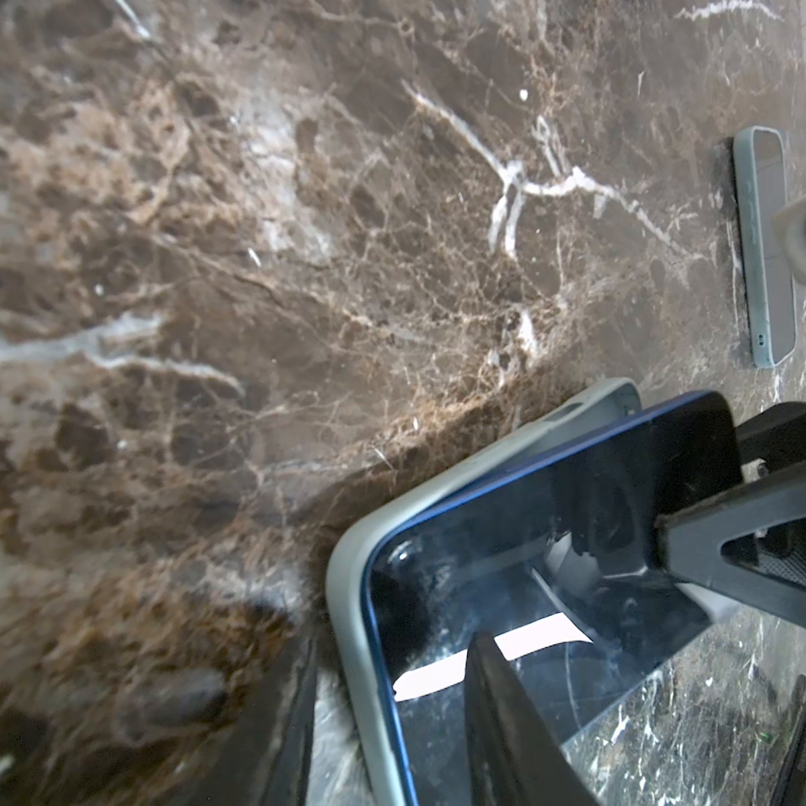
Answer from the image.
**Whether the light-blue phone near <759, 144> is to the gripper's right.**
Yes.

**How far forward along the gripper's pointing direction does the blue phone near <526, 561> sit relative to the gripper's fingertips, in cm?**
The blue phone near <526, 561> lies ahead of the gripper tips, along the gripper axis, by 2.9 cm.

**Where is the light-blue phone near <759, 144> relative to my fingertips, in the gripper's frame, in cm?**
Measured from the fingertips in the gripper's own frame, the light-blue phone near <759, 144> lies 24.7 cm right, 9.7 cm up and 27.0 cm forward.

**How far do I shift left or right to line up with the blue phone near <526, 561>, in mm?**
Measured left/right from the fingertips, the blue phone near <526, 561> sits 38 mm right.

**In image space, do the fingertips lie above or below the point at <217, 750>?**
In the photo, the fingertips are above the point at <217, 750>.

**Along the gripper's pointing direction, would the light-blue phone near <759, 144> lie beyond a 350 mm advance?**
No.

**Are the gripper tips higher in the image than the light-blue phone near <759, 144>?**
No.

